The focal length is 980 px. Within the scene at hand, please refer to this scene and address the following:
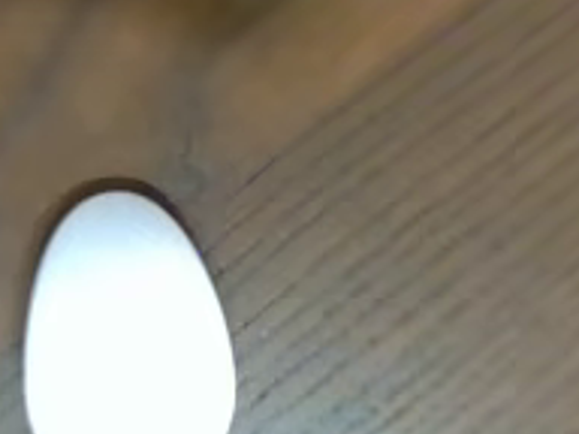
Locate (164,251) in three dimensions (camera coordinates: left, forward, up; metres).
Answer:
(0.020, 0.154, -0.006)

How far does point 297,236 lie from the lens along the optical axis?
16.1 cm

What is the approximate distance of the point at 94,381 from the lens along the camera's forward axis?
155 millimetres

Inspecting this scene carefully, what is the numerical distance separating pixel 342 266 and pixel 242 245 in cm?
1.7

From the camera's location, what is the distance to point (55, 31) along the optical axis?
148 millimetres

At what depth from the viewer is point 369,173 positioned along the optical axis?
0.16 meters

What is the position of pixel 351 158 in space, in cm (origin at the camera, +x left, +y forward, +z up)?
(-0.9, 16.1, 0.9)

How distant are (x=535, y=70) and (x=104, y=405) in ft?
0.29

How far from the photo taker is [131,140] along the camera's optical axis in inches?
6.04

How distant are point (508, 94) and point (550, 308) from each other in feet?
0.12

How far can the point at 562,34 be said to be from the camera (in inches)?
6.46

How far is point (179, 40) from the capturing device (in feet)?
0.50

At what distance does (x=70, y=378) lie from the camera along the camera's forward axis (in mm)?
154

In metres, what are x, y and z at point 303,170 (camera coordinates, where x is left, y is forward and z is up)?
(-0.001, 0.160, 0.007)

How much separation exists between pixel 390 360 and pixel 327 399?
0.01m

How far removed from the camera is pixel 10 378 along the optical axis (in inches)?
6.14
